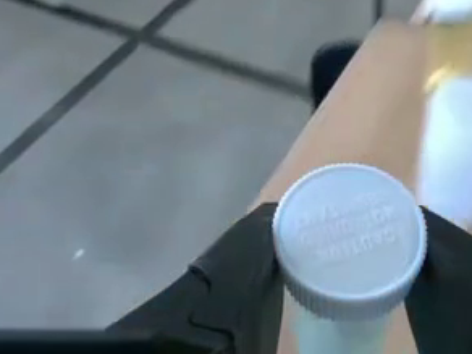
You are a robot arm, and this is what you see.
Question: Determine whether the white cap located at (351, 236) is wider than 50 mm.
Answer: no

